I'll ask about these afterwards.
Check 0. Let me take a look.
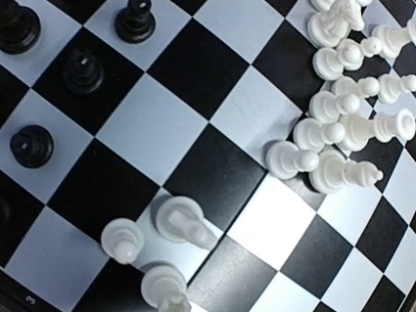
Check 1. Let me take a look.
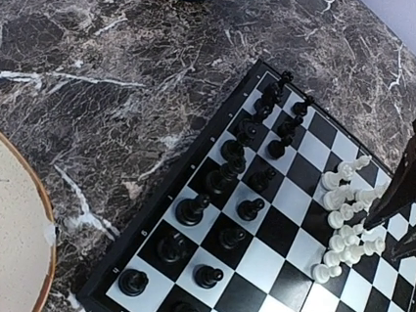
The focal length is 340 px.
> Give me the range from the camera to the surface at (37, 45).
26.8 centimetres
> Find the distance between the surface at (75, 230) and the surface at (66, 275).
3.2 centimetres
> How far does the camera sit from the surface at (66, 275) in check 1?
20.0 centimetres
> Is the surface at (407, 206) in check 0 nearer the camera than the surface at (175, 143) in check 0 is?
no
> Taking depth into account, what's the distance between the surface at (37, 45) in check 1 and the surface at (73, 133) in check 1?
10.0 centimetres
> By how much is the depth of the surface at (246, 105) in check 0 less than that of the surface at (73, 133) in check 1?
10.9 centimetres
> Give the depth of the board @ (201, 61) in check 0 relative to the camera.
13.2 centimetres
